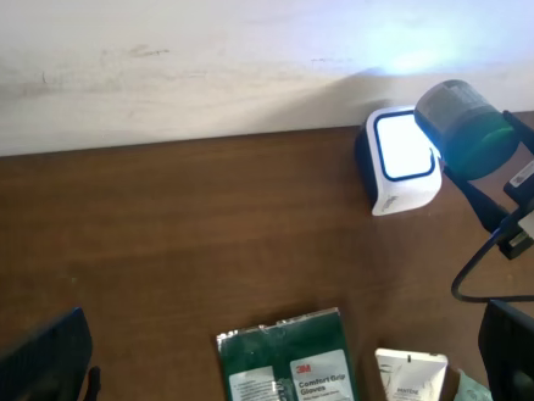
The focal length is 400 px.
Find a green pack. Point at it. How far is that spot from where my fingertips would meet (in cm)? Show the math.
Where the fingertips would meet: at (283, 327), depth ≈ 9.5 cm
Green pack: at (284, 360), depth ≈ 43.7 cm
Ahead = object depth - fingertip depth = 43.7 - 9.5 = 34.2 cm
Right of the fingertips ≈ -0.2 cm
Down from the fingertips ≈ 15.8 cm
Straight-line distance = √(ahead² + right² + down²) = √(34.2² + (-0.2)² + 15.8²) = 37.7 cm
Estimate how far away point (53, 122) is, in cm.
46.6
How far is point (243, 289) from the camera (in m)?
0.48
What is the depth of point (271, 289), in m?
0.49
